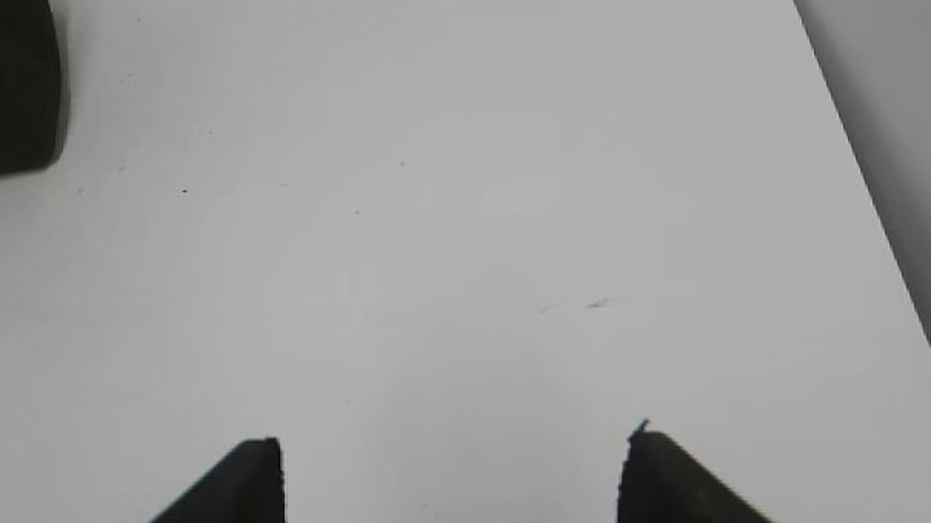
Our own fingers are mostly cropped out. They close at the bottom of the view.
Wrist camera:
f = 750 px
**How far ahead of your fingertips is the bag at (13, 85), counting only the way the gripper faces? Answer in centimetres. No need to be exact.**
Estimated 31 centimetres.

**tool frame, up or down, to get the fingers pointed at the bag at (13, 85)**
It's up.

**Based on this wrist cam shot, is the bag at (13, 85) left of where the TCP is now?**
yes

